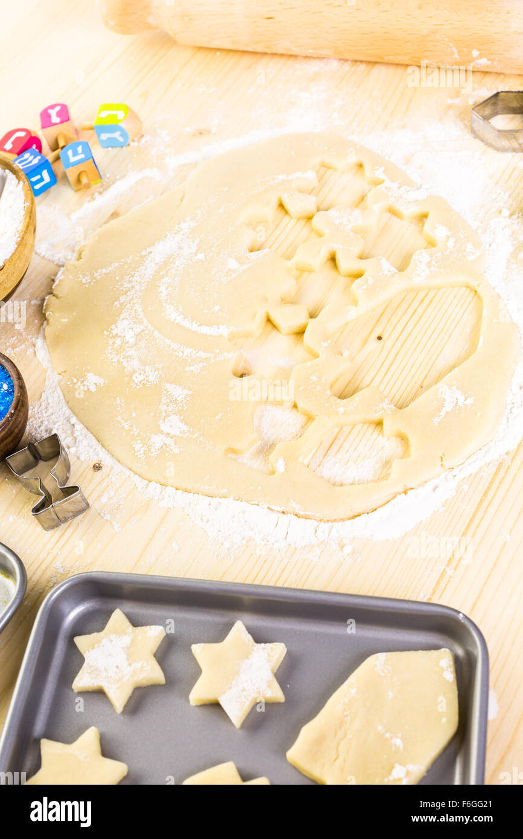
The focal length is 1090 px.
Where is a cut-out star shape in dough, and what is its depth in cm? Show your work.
Position in the image: (238, 673)
Opposite edges: (189, 696), (286, 651)
Apparent size = sqrt((286 - 189)**2 + (696 - 651)**2) = 107 px
Real size ~ 5.6 cm
Depth = focal length * real size / apparent size = 1090 * 5.6 / 107 = 57.0 cm
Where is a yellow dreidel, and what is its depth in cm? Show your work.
Position in the image: (115, 125)
Opposite edges: (82, 127), (141, 122)
Apparent size = sqrt((141 - 82)**2 + (127 - 122)**2) = 59 px
Real size ~ 4.4 cm
Depth = focal length * real size / apparent size = 1090 * 4.4 / 59 = 81.3 cm
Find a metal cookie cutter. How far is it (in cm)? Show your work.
Position in the image: (45, 467)
Opposite edges: (30, 443), (67, 521)
Apparent size = sqrt((67 - 30)**2 + (521 - 443)**2) = 86 px
Real size ~ 5.1 cm
Depth = focal length * real size / apparent size = 1090 * 5.1 / 86 = 64.6 cm
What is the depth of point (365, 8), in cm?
81.5
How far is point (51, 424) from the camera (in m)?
0.681
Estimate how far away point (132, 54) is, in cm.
90.4
